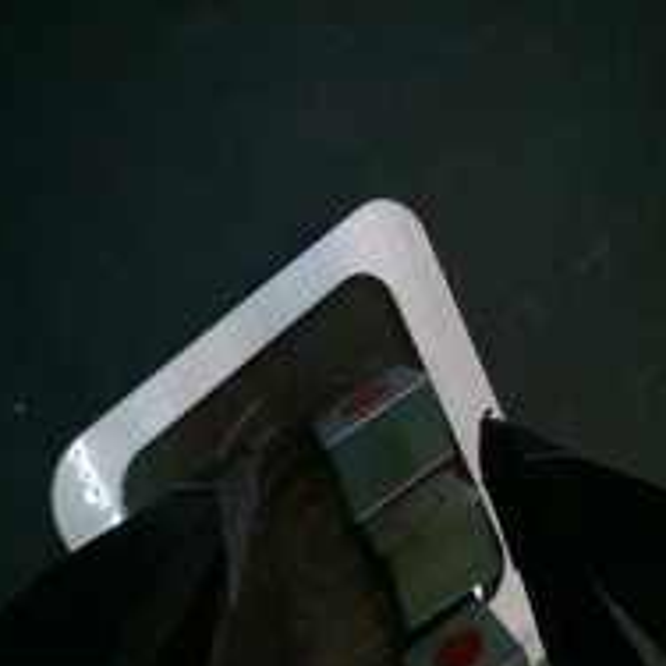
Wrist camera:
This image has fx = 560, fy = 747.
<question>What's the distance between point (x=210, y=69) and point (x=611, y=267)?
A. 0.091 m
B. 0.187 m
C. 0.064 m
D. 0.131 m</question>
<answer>B</answer>
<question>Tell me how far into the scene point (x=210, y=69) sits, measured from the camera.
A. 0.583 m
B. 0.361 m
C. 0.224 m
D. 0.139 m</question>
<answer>C</answer>
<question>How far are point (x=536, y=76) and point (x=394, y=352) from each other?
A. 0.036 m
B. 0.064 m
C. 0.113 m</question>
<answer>C</answer>
